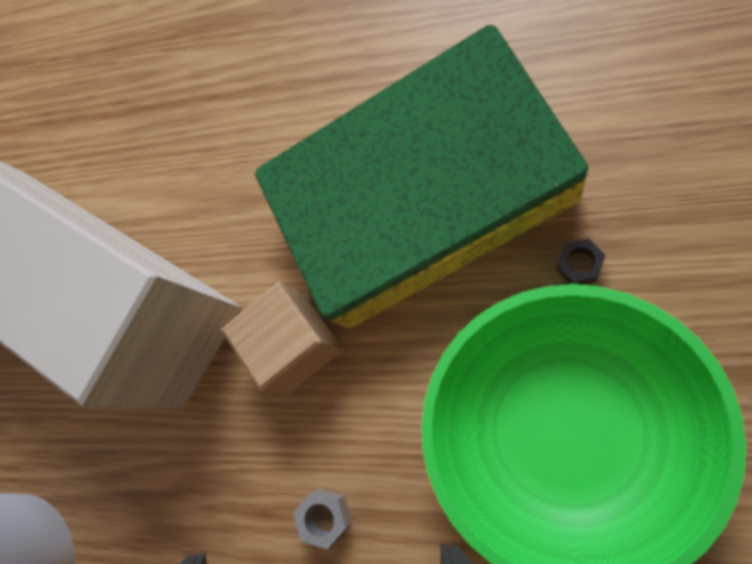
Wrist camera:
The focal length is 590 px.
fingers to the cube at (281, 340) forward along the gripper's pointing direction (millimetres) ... 43
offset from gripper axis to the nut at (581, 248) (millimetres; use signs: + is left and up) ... (-79, 78)
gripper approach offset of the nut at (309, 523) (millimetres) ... 41
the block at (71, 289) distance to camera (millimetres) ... 176
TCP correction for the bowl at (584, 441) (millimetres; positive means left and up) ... (-77, 21)
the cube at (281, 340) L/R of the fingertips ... left
